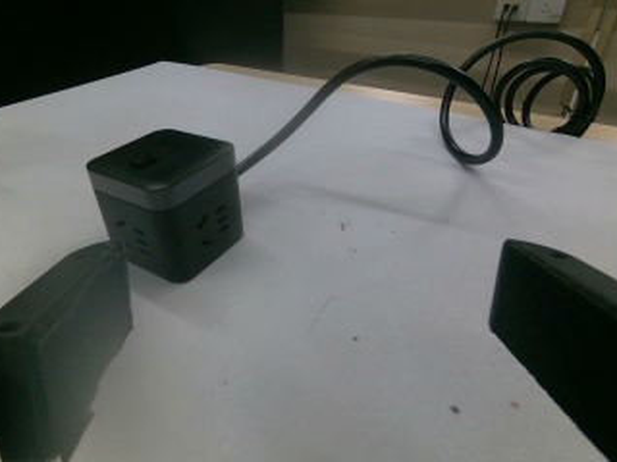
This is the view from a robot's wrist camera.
**Question:** Give the depth of the cube at column 162, row 201 relative to the camera.
1. 371 millimetres
2. 185 millimetres
3. 747 millimetres
**Answer:** 2. 185 millimetres

**Question:** i need the depth for point column 37, row 420
1. 59 millimetres
2. 30 millimetres
**Answer:** 1. 59 millimetres

**Question:** How far away does point column 490, row 33 sit from the point where this was shot?
1. 2435 millimetres
2. 1318 millimetres
**Answer:** 2. 1318 millimetres

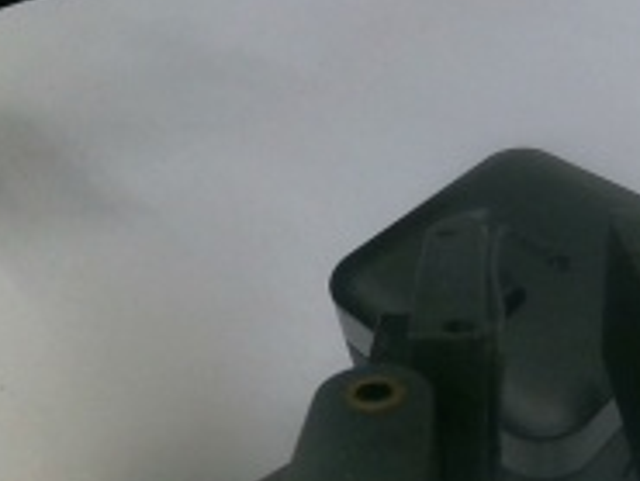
**Question:** Give the depth of the cube at column 513, row 205 relative to the camera.
1. 77 millimetres
2. 148 millimetres
3. 284 millimetres
4. 547 millimetres
**Answer:** 2. 148 millimetres

**Question:** i need the depth for point column 326, row 70
1. 1472 millimetres
2. 332 millimetres
3. 699 millimetres
**Answer:** 2. 332 millimetres

**Question:** How far away does point column 420, row 354 sit from the point where this was shot?
1. 78 millimetres
2. 187 millimetres
3. 121 millimetres
**Answer:** 1. 78 millimetres

